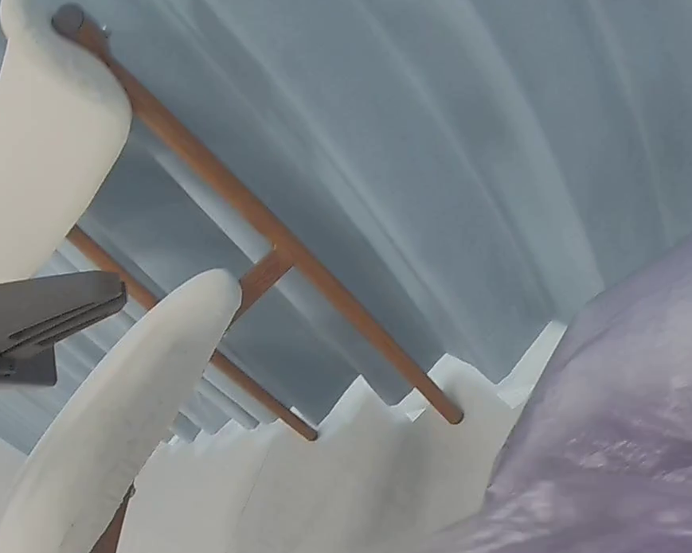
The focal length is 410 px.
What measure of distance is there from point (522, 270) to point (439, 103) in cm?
23.5

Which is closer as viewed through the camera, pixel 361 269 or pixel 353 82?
pixel 353 82

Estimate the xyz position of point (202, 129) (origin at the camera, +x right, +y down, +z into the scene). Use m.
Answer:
(-0.181, -0.192, 0.520)

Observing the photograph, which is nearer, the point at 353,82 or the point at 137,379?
the point at 137,379

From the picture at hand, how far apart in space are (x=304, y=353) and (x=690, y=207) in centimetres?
64.2

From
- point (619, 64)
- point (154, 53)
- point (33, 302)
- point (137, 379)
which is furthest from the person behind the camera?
point (154, 53)

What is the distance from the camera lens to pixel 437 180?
1.546ft

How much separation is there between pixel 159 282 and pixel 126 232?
0.096 metres

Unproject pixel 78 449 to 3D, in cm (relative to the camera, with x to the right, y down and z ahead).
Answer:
(-17.5, 10.2, 22.3)

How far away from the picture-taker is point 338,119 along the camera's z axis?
0.429m

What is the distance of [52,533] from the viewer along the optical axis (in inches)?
7.48

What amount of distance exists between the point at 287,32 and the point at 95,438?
397 mm

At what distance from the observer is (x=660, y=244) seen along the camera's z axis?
1.410ft

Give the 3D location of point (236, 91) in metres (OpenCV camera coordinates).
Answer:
(-0.138, -0.237, 0.517)

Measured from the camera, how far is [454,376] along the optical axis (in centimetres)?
67.6

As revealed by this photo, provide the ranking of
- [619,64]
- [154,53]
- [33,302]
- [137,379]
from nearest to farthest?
[33,302], [137,379], [619,64], [154,53]

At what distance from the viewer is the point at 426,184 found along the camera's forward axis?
0.468 meters

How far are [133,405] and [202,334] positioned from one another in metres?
0.076

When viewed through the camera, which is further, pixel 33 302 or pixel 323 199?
pixel 323 199

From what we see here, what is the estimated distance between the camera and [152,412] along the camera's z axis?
25.0 centimetres

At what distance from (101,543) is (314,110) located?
1.360 feet

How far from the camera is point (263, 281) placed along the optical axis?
1.540 ft

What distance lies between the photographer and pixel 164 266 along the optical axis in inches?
25.76
